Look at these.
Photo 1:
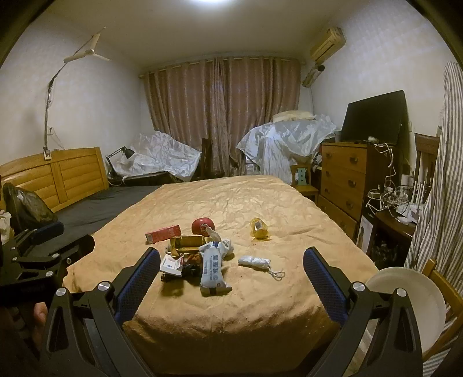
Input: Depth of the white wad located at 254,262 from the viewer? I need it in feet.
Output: approximately 1.4 feet
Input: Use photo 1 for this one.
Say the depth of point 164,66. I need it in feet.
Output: approximately 7.5 feet
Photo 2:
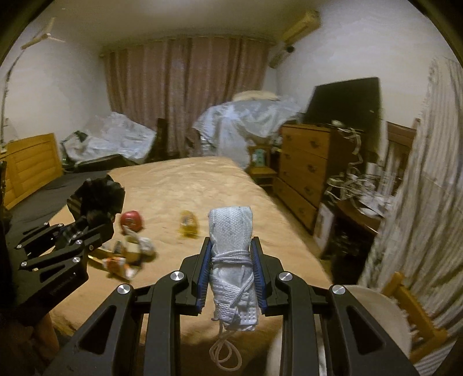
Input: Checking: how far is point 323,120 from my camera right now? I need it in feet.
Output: approximately 4.4 feet
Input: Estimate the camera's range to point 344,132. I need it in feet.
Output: approximately 3.2 feet
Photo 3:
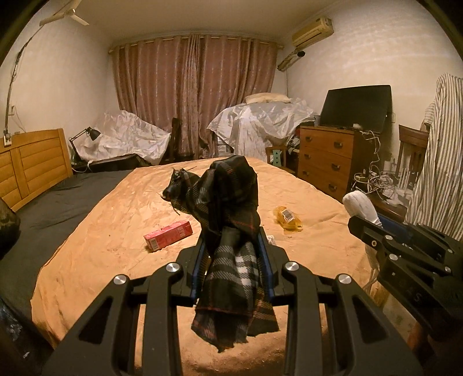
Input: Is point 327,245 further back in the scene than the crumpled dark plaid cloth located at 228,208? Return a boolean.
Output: true
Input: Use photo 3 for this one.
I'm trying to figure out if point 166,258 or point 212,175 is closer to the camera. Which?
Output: point 212,175
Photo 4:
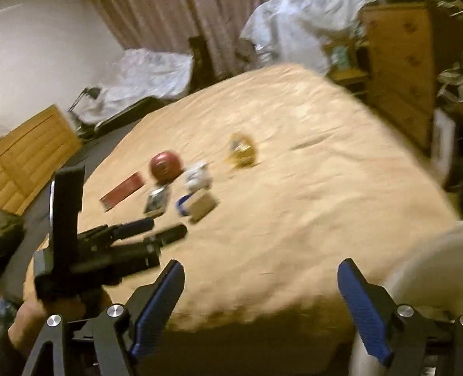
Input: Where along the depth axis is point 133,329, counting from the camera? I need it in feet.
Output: approximately 0.2 feet
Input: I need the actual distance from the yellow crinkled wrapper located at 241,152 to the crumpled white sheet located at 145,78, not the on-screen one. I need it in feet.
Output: approximately 6.9 feet
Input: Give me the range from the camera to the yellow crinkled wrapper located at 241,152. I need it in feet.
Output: approximately 1.5 feet
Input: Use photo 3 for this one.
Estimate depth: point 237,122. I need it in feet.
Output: approximately 6.8 feet
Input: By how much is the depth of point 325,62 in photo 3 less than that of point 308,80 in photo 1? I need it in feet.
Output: 2.6 feet
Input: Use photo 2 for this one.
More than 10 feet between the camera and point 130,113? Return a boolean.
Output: false
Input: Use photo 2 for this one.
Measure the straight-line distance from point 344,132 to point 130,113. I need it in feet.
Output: approximately 9.0 feet
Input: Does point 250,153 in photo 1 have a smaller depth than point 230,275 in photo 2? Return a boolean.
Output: false
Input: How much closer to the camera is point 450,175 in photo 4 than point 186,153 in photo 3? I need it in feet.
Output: 5.9 feet
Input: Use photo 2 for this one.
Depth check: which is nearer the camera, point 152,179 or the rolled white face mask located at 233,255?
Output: the rolled white face mask located at 233,255
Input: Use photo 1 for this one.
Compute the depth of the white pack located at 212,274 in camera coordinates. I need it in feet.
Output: approximately 1.1 feet
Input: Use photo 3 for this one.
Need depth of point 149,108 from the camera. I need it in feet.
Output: approximately 7.2 feet
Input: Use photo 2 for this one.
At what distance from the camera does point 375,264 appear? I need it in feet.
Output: approximately 1.7 feet
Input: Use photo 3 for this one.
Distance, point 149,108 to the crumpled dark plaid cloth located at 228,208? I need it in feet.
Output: approximately 8.9 feet
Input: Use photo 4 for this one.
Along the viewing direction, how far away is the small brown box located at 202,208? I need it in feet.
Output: approximately 1.3 feet
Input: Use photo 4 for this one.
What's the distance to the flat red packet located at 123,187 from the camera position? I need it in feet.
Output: approximately 1.9 feet
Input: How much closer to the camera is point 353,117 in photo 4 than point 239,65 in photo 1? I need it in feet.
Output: 6.1 feet
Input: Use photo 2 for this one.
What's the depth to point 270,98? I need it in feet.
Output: approximately 7.1 feet
